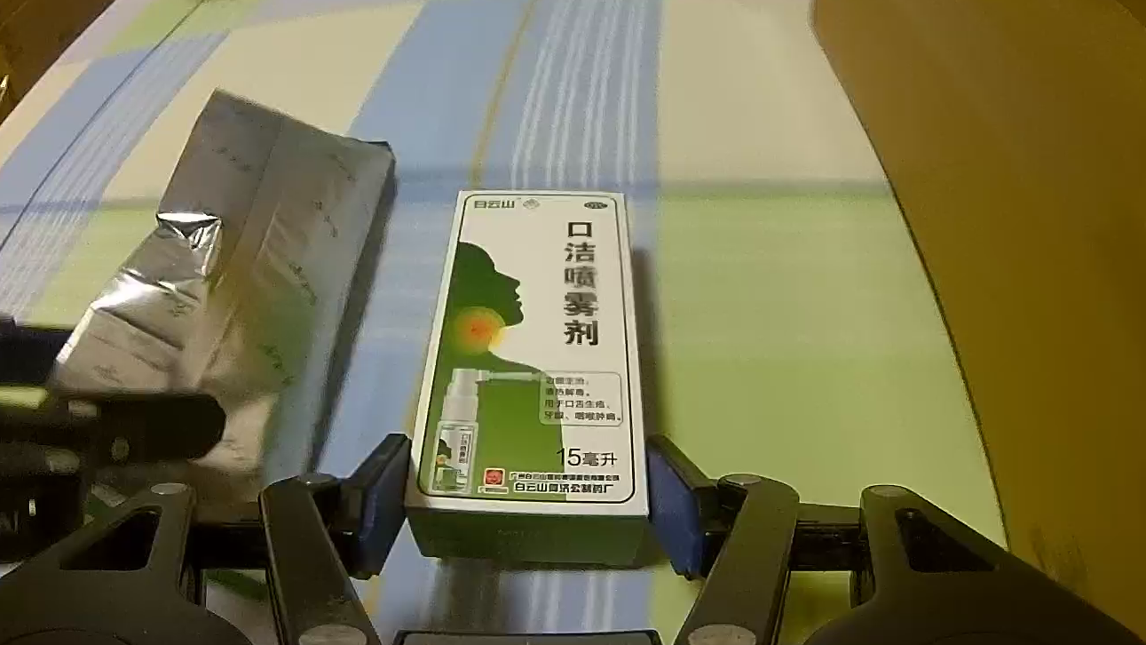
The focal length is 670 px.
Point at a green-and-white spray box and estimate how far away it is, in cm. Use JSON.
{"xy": [530, 447], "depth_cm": 13.5}
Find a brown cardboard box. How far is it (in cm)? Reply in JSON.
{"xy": [1028, 18], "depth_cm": 11.9}
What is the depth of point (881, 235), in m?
0.225
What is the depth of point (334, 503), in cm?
10.2
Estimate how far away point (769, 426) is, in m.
0.186
